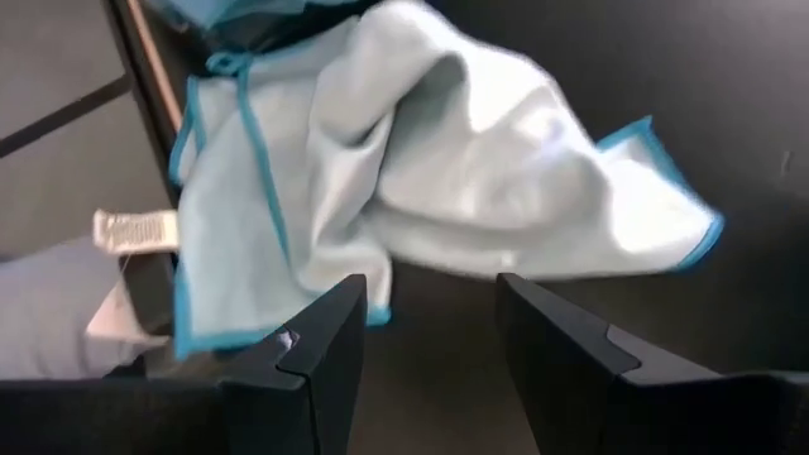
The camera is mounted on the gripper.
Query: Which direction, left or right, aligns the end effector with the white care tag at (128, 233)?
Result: left
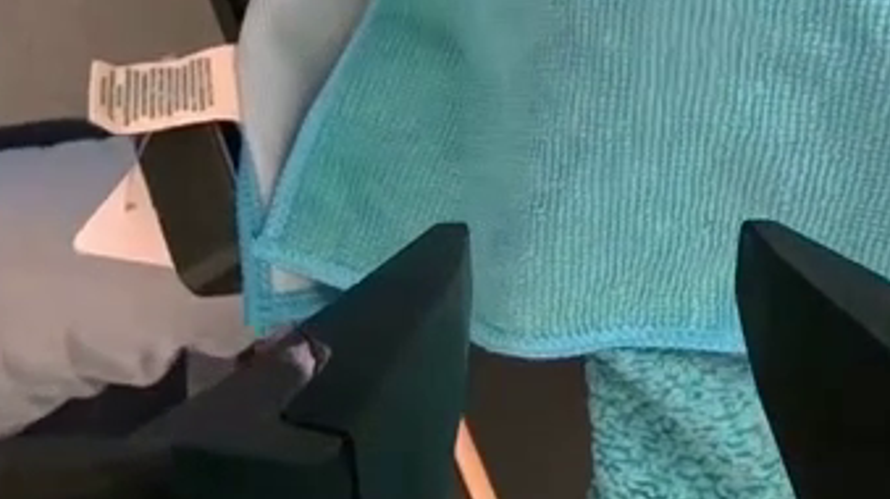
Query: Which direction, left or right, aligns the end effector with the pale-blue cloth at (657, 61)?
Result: right
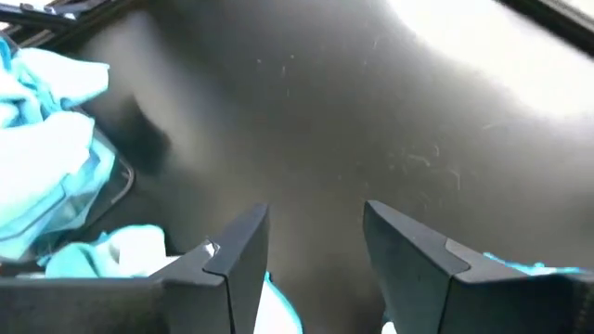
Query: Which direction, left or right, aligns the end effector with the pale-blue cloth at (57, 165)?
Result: left
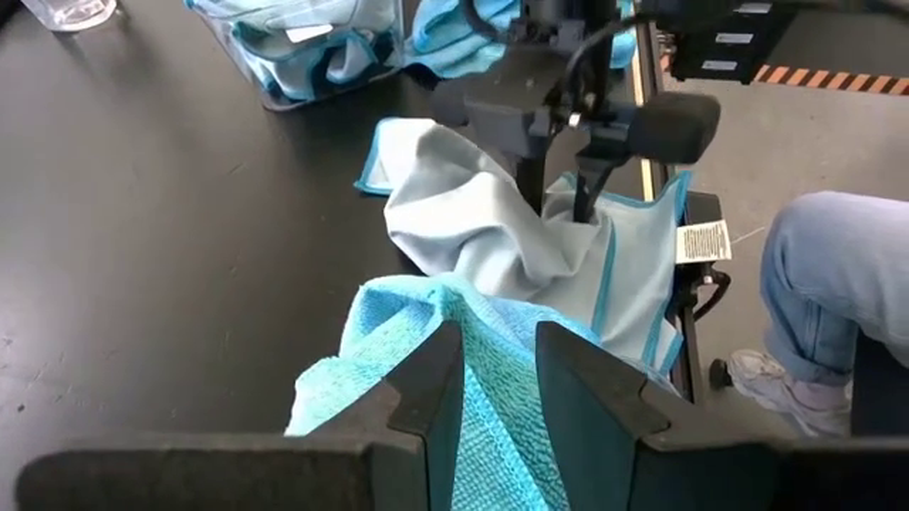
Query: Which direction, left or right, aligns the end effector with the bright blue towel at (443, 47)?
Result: left
